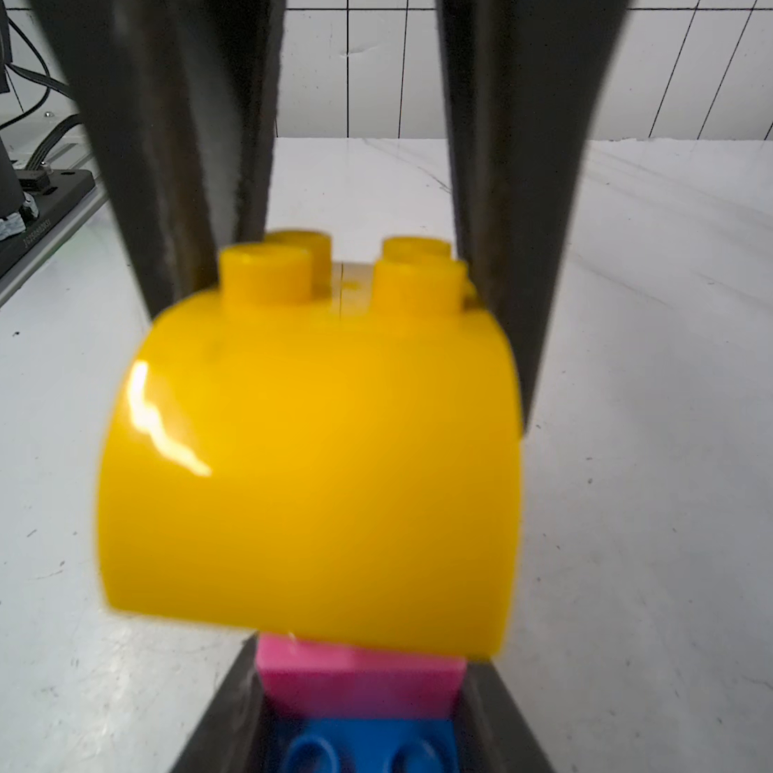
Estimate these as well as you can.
Is the pink brick near (323, 680) left or right of the gripper, and by how much (millimeters)? Just the number. Use signs: + is right.
Answer:
-5
What is the lateral distance, with direction, from the gripper tips to the blue brick near (337, 764) (millimeters)? Just the number. Use signs: + is right.
Answer:
-3
